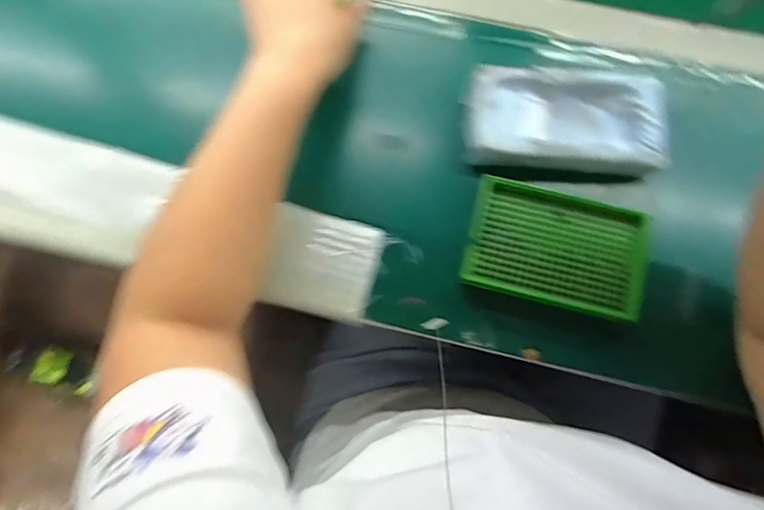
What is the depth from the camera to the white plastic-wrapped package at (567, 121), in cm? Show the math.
Edges: (466, 111), (668, 127)
Physical size parallel to the image plane ≈ 17.5 cm
Size in pixels = √((668 − 466)² + (127 − 111)²) = 203 px
Focal length ≈ 470 px
Depth = focal length × physical size / size in pixels = 470 × 17.5 / 203 = 40.5 cm
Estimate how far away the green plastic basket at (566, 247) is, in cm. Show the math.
Edges: (470, 227), (646, 270)
Physical size parallel to the image plane ≈ 15.2 cm
Size in pixels = √((646 − 470)² + (270 − 227)²) = 181 px
Depth = focal length × physical size / size in pixels = 470 × 15.2 / 181 = 39.5 cm
